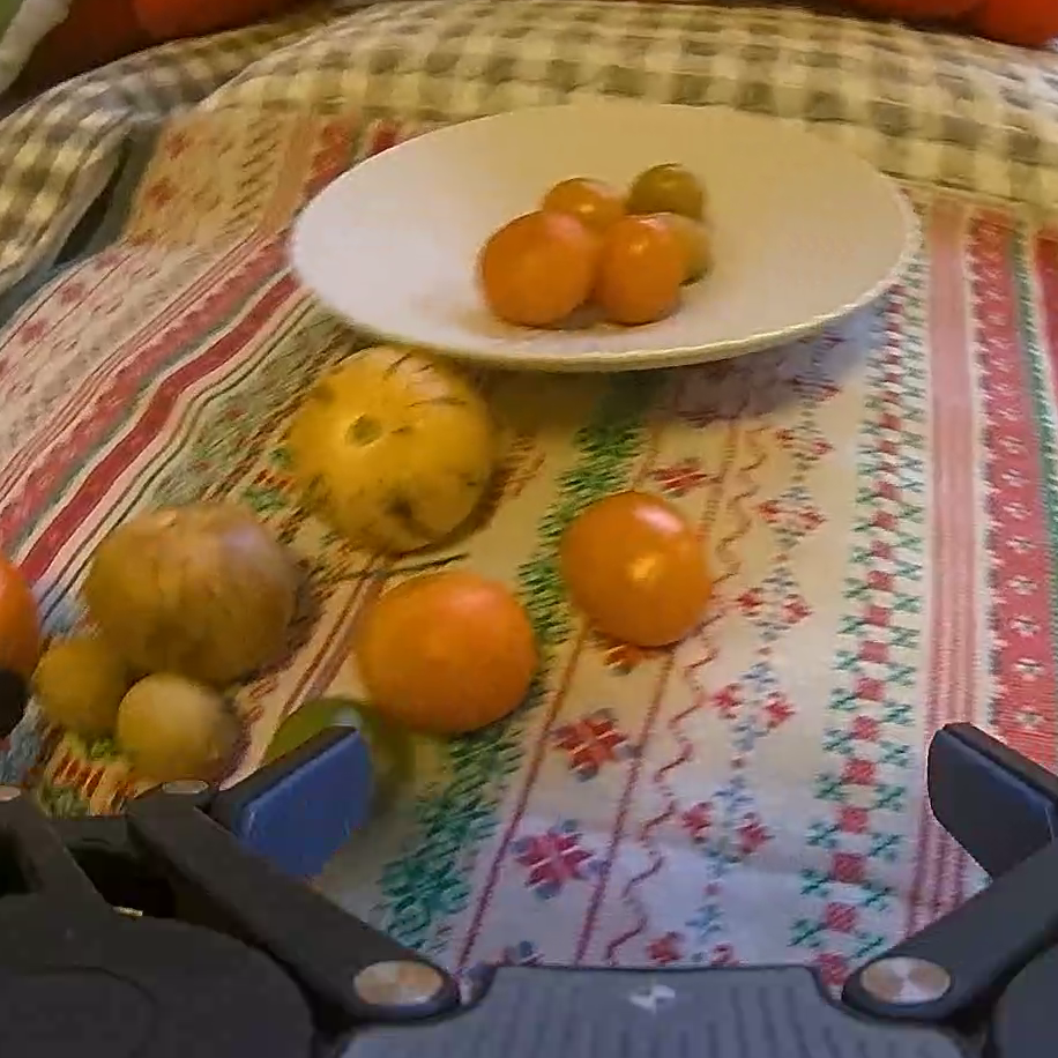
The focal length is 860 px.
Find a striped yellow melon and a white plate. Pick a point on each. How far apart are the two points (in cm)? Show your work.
Striped yellow melon: pixel (397, 445), depth ≈ 19.8 cm
White plate: pixel (794, 255), depth ≈ 28.4 cm
Gap across the image ≈ 13.3 cm
Depth gap = 28.4 - 19.8 = 8.6 cm
Distance = sqrt(gap across the image^2 + depth gap^2) = sqrt(13.3^2 + 8.6^2) = 15.8 cm
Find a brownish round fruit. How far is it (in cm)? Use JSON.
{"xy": [191, 591], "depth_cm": 16.7}
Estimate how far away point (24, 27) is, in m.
0.348
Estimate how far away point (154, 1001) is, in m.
0.048
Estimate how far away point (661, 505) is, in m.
0.196
